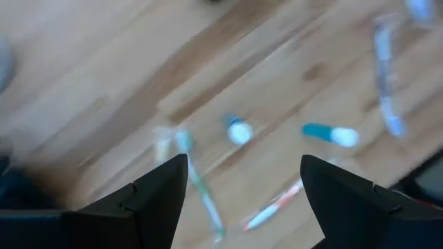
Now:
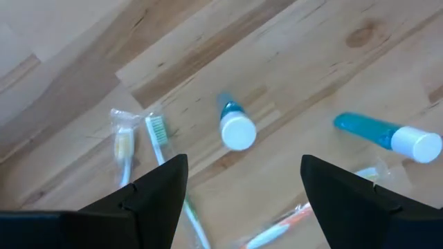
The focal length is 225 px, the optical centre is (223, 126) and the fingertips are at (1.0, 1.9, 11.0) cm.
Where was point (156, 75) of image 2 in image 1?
[184, 104]
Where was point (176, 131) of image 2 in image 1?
[197, 140]
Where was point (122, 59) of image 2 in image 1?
[162, 94]
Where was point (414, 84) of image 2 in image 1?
[351, 102]
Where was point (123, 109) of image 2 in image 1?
[161, 127]
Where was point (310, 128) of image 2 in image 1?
[287, 135]
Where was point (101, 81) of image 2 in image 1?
[147, 110]
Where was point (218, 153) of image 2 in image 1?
[226, 154]
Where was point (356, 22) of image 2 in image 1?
[308, 65]
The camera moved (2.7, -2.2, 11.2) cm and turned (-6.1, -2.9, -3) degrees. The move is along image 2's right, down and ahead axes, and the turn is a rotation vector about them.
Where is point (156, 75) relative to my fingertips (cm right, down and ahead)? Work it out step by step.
In image 1: (184, 104)
Lens distortion: small
Corrected for the turn = (184, 104) rotated by (6.1, 2.9, 3) degrees = (197, 78)
Disparity in x = 197 - 156 = 41 px
Pixels from centre = 197 - 223 = -26 px
Depth = (focal length * move right - pixels from centre * move ahead) / disparity = (225 * 2.7 - (-26) * 11.2) / 41 = (607.5 - (-291.2)) / 41 = 898.7 / 41 = 21.9 cm
Right of the camera = (x - centre x) * depth / focal length = (156 - 223) * 21.9 / 225 = -6.5 cm
Down from the camera = (y - centre y) * depth / focal length = (75 - 126) * 21.9 / 225 = -5.0 cm
From the fingertips = (right, down, depth) - fingertips = (-6.5, -5.0, 21.9) - (1.0, 1.9, 11.0) = (-7.5, -6.9, 10.9) cm
Between the fingers? no
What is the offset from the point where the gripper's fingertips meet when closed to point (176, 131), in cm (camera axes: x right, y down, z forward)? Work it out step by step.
In image 1: (197, 140)
Lens distortion: small
Corrected for the turn = (197, 140) rotated by (6.1, 2.9, 3) degrees = (208, 115)
Disparity in x = 208 - 176 = 32 px
Pixels from centre = 208 - 223 = -15 px
Depth = (focal length * move right - pixels from centre * move ahead) / disparity = (225 * 2.7 - (-15) * 11.2) / 32 = (607.5 - (-168)) / 32 = 775.5 / 32 = 24.2 cm
Right of the camera = (x - centre x) * depth / focal length = (176 - 223) * 24.2 / 225 = -5.1 cm
Down from the camera = (y - centre y) * depth / focal length = (131 - 126) * 24.2 / 225 = 0.5 cm
From the fingertips = (right, down, depth) - fingertips = (-5.1, 0.5, 24.2) - (1.0, 1.9, 11.0) = (-6.1, -1.4, 13.2) cm
Between the fingers? no
